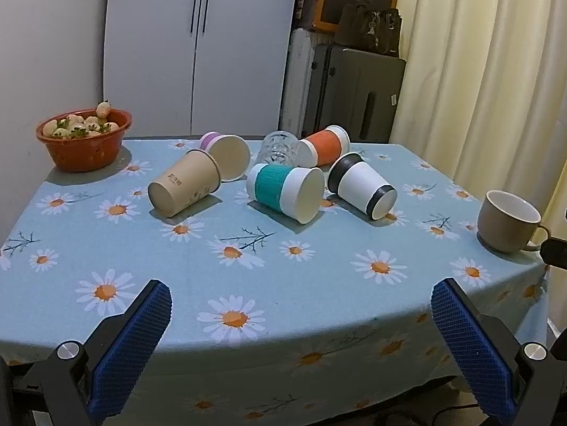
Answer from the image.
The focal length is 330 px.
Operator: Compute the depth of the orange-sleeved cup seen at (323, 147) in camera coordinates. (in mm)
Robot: 590
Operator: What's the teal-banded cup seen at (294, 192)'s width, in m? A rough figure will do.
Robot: 0.06
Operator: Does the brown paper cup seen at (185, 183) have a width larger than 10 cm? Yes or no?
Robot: no
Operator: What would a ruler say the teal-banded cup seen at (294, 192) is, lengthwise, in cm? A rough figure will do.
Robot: 10
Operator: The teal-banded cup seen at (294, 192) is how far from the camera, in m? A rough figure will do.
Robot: 0.40
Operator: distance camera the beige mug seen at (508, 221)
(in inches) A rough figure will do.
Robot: 16
